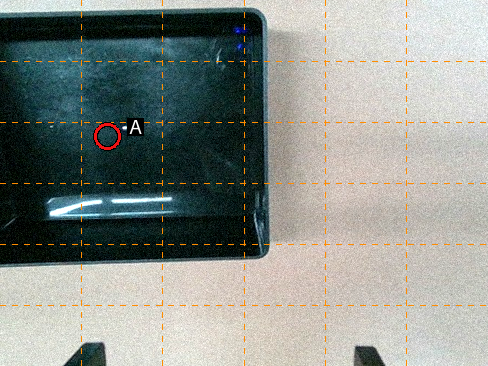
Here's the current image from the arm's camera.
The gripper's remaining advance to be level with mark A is 0.331 m.
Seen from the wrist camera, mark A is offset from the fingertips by 0.163 m to the left.
